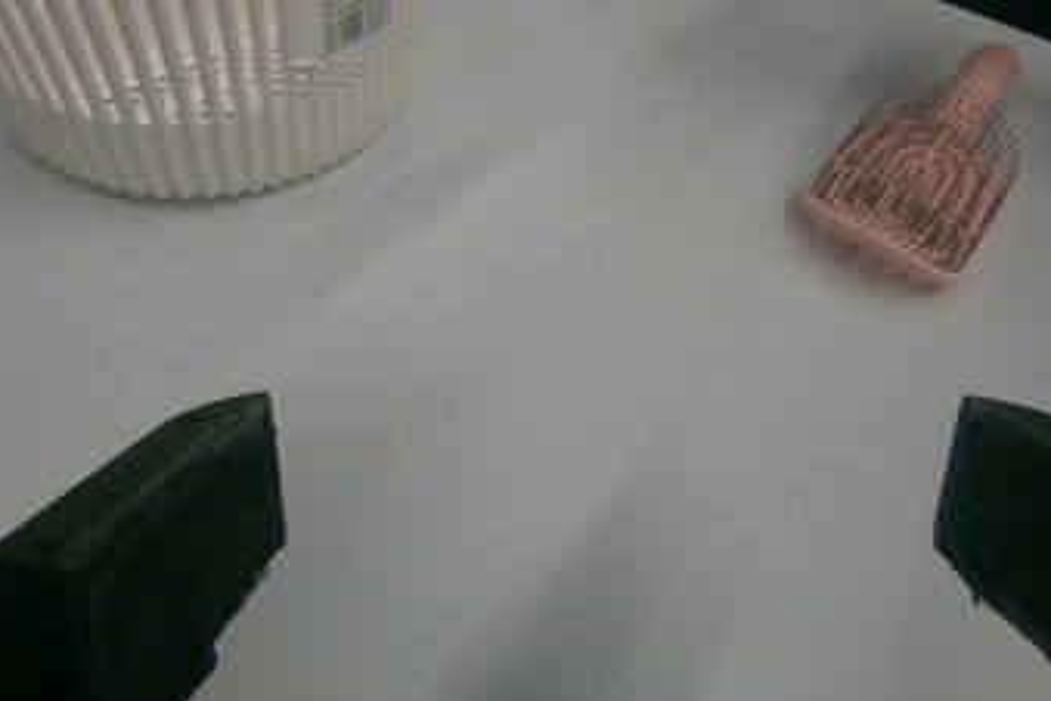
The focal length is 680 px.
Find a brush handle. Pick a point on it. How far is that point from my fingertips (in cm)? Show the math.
Where the fingertips would meet: at (606, 417), depth ≈ 11.4 cm
Brush handle: at (990, 66), depth ≈ 36.8 cm
Ahead = object depth - fingertip depth = 36.8 - 11.4 = 25.4 cm
Right of the fingertips ≈ 23.4 cm
Down from the fingertips ≈ -17.6 cm
Total distance = √(ahead² + right² + down²) = √(25.4² + 23.4² + (-17.6)²) = 38.8 cm
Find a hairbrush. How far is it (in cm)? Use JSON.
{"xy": [903, 196], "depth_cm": 28.6}
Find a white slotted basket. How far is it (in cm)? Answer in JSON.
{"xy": [150, 91], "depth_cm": 19.2}
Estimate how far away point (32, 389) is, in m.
0.177
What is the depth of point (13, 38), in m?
0.182
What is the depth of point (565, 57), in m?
0.341
